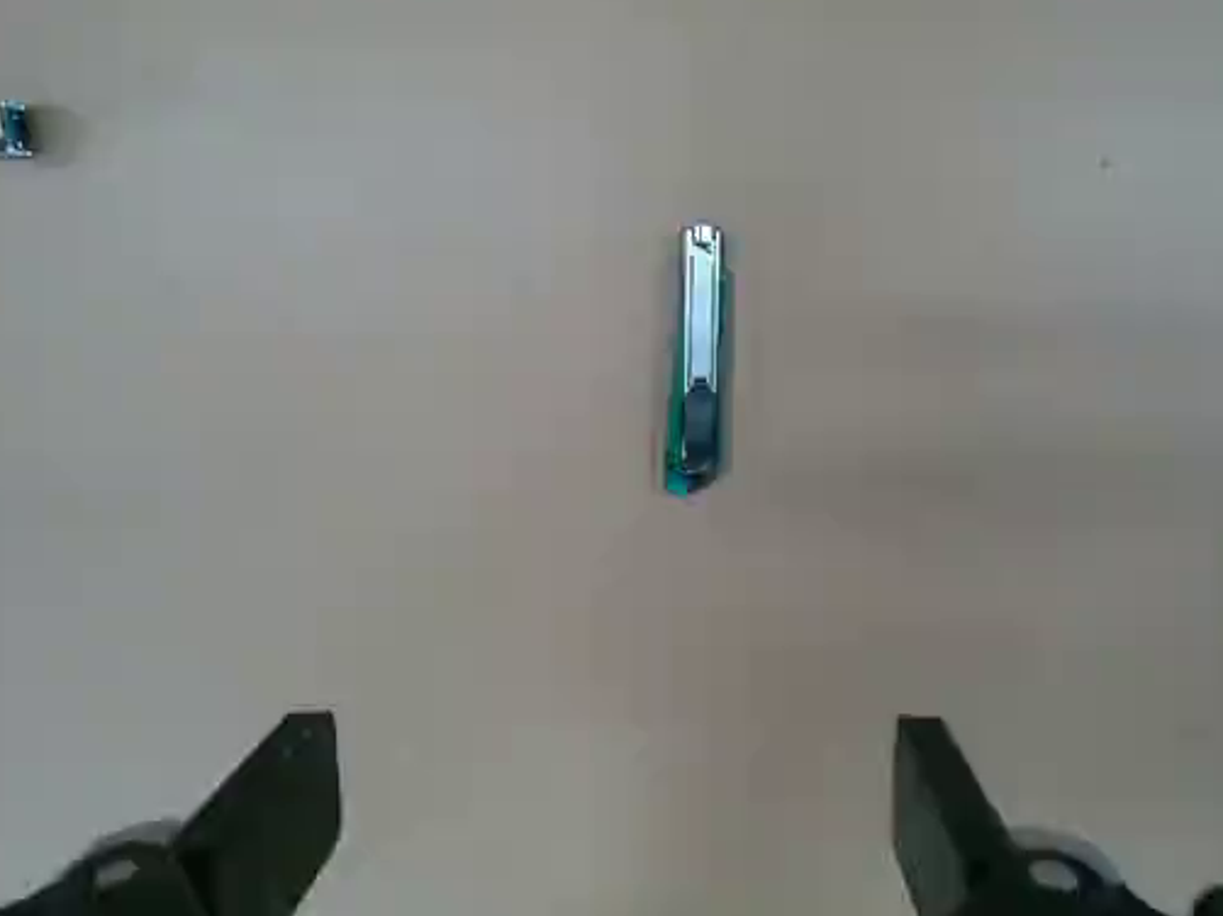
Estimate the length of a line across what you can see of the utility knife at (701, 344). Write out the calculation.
True size ≈ 17.3 cm
Edges: (690, 494), (711, 224)
Size in the image = √((711 − 690)² + (494 − 224)²) = 271 px
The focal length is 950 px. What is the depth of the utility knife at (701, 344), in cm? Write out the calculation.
Depth = focal length × true size ÷ size in the image = 950 × 17.3 ÷ 271 = 60.6 cm
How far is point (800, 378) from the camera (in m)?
0.611
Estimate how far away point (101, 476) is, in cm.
62.0
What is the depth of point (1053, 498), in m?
0.626
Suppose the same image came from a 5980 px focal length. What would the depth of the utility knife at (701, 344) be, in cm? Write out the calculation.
Depth = focal length × true size ÷ size in the image = 5980 × 17.3 ÷ 271 = 381.7 cm
